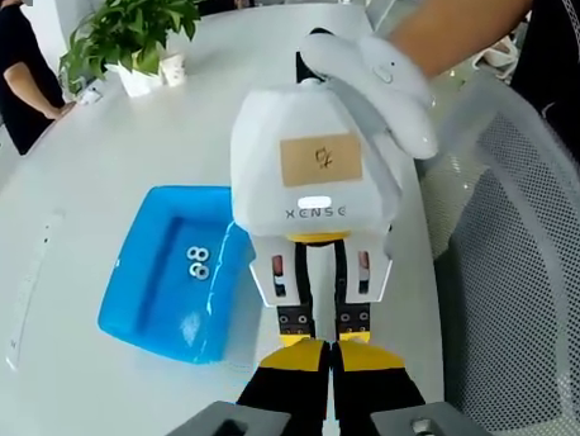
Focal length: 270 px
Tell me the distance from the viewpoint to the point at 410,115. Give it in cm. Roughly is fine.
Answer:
Depth: 8 centimetres.
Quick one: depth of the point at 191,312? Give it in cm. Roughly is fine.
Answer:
It's roughly 24 centimetres from the lens.
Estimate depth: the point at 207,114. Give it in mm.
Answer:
Maybe 458 millimetres.
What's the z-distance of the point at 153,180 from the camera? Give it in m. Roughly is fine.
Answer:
That's 0.37 metres.
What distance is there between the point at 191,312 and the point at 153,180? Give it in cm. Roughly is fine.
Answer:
My estimate is 22 centimetres.
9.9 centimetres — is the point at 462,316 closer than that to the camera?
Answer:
No
